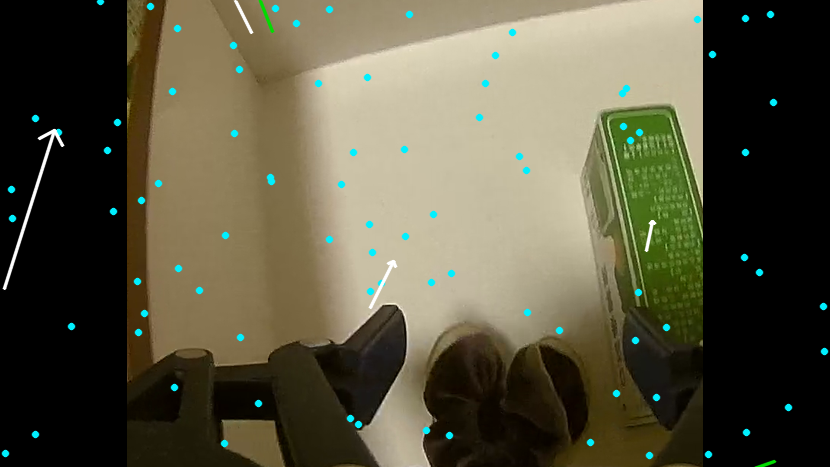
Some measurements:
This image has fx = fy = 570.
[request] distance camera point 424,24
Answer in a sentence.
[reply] The camera is 0.277 meters from point 424,24.
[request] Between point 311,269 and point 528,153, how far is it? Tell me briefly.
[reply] Roughly 0.114 meters.
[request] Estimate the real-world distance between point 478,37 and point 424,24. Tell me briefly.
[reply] ~0.031 meters
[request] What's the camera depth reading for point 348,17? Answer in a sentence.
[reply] The camera is 0.262 meters from point 348,17.
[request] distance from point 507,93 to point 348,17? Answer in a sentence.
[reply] I'd say 0.088 meters.
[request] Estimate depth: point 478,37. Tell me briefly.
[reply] 0.287 meters, roughly.
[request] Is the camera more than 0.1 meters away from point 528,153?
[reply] yes
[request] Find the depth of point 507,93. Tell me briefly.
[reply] Close to 0.274 meters.
